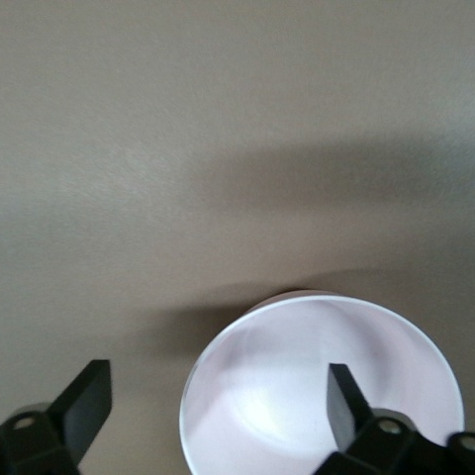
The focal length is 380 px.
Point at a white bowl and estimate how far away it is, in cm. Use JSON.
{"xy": [252, 418], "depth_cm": 19.9}
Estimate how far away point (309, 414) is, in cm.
20.0
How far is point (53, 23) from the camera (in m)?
0.181
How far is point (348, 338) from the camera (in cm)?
19.3
